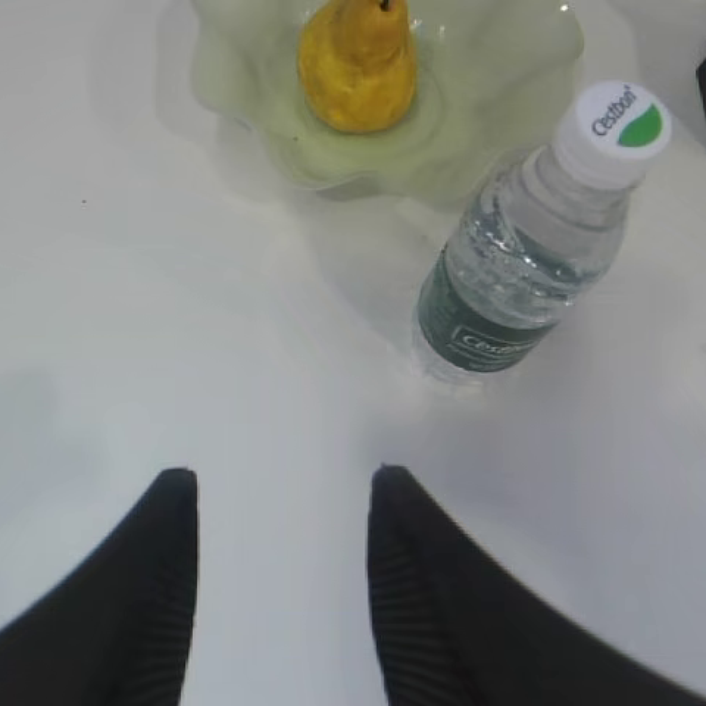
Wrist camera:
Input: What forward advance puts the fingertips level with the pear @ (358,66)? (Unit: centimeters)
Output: Measured along the approach axis, the fingertips are short of the pear @ (358,66) by 31.0 centimeters.
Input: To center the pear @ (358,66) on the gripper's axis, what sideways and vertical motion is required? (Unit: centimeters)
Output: The in-plane displacement from the gripper axis to the pear @ (358,66) amounts to 4.3 centimeters to the right and 6.4 centimeters up.
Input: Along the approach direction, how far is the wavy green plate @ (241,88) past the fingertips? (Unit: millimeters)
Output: For the fingertips to be even with the wavy green plate @ (241,88), the arm must advance 335 millimeters.
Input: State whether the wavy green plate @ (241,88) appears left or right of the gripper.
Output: To bring the tool in line with the wavy green plate @ (241,88), nudge it left.
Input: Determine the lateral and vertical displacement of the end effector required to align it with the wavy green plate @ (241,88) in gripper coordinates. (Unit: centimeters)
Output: In the gripper's own frame, pointing the fingers straight at the wavy green plate @ (241,88) calls for a shift of 2.0 centimeters to the left and 5.2 centimeters up.
